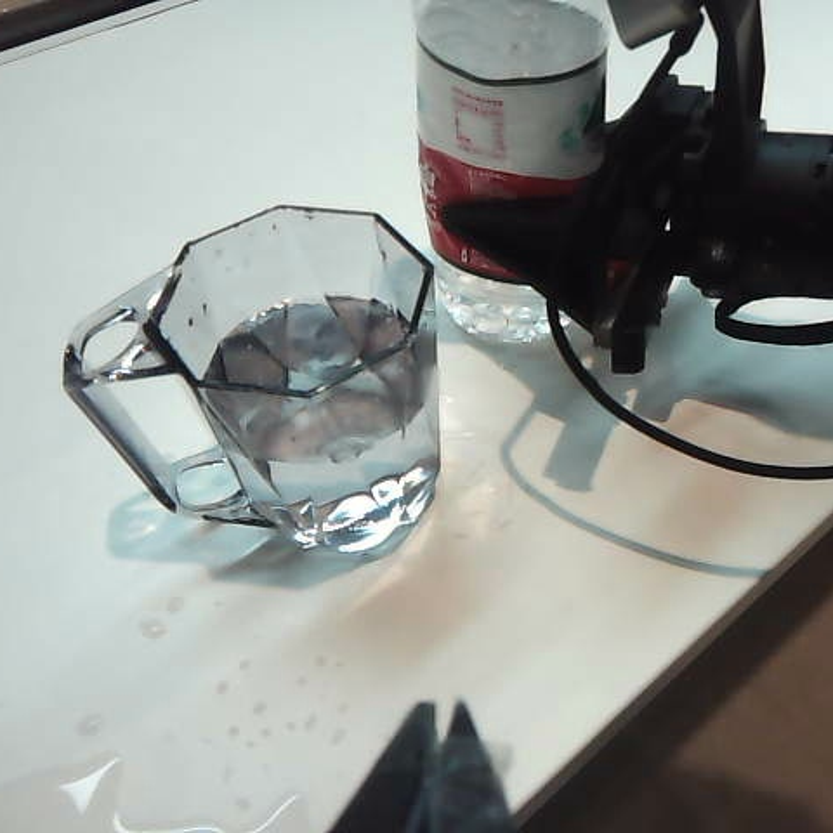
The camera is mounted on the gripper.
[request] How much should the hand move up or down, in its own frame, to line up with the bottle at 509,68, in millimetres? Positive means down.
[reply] -54
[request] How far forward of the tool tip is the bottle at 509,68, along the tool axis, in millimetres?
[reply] 221
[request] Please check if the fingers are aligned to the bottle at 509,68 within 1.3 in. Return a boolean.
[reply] False
